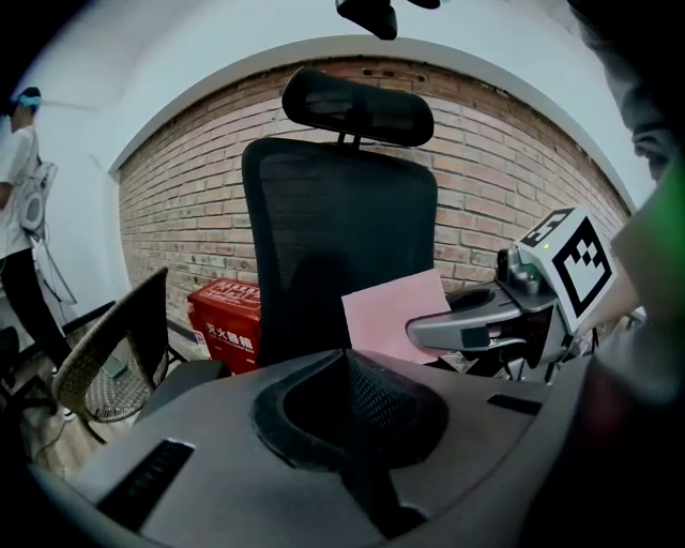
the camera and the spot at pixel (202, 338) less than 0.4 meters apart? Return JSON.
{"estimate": false}

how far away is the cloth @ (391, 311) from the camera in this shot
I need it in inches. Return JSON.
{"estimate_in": 6.3}

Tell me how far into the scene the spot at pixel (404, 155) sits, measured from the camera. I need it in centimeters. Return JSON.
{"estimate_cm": 43.6}

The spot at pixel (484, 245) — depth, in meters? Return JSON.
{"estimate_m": 0.464}

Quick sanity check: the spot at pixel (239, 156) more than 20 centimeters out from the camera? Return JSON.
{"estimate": true}

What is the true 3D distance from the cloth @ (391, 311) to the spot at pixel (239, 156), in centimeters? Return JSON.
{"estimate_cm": 75.9}

